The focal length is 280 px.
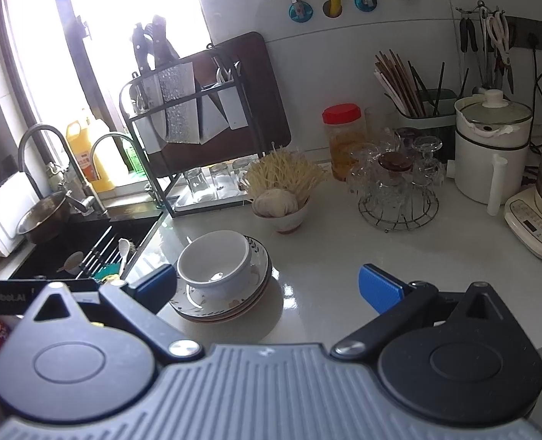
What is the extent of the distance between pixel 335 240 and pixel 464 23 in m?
0.583

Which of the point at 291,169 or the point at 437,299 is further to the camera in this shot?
the point at 291,169

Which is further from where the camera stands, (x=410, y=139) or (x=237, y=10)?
(x=237, y=10)

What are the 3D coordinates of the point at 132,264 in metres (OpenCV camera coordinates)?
(-0.330, 0.112, 0.616)

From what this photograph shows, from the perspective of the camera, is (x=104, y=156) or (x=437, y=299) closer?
(x=437, y=299)

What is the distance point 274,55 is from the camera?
0.601 m

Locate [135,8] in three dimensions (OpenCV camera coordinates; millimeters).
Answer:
(-421, -644, 613)

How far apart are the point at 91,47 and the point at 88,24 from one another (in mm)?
96

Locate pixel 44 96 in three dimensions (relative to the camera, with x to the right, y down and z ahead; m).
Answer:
(-1.077, -0.560, 0.920)

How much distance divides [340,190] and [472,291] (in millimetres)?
583

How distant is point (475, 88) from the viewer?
0.478 m

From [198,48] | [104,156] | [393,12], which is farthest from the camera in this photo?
[104,156]

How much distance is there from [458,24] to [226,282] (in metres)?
0.769

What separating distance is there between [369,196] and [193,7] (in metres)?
0.668

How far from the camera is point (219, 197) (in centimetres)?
74.4

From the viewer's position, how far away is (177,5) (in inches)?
23.24

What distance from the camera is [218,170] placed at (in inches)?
28.26

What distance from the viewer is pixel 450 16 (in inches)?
17.49

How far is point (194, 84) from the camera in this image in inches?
20.67

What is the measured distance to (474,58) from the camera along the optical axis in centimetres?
45.9

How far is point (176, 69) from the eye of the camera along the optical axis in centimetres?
50.5

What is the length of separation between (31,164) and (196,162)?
104.0 cm

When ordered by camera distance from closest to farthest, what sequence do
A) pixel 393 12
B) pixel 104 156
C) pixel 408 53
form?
pixel 393 12 < pixel 408 53 < pixel 104 156
